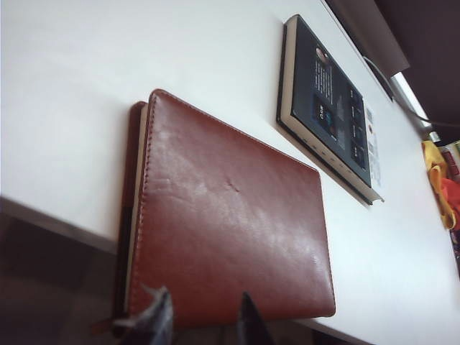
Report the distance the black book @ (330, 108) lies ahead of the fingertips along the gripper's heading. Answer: 14.0 inches
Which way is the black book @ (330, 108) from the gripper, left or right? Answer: right
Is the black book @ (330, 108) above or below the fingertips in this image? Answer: above
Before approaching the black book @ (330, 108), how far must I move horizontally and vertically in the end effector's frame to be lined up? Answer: right 5.1 inches, down 2.1 inches
